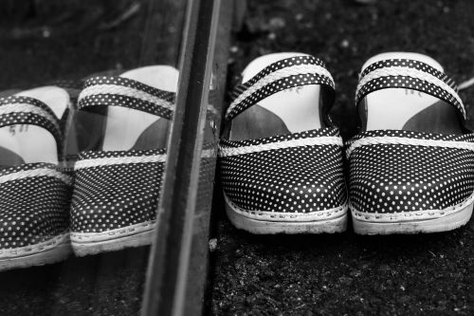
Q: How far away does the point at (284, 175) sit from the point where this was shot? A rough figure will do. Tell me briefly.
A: The z-distance from the camera to the point at (284, 175) is 75cm.
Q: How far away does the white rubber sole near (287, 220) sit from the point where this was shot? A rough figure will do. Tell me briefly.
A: The z-distance from the camera to the white rubber sole near (287, 220) is 74cm.
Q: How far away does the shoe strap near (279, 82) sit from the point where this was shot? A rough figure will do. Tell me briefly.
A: The z-distance from the camera to the shoe strap near (279, 82) is 80cm.
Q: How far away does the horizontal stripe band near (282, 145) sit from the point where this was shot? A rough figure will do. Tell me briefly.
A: The z-distance from the camera to the horizontal stripe band near (282, 145) is 77cm.
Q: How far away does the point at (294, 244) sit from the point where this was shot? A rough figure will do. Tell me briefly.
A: The z-distance from the camera to the point at (294, 244) is 78cm.
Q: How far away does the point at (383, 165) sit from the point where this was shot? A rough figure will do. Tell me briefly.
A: The z-distance from the camera to the point at (383, 165) is 74cm.
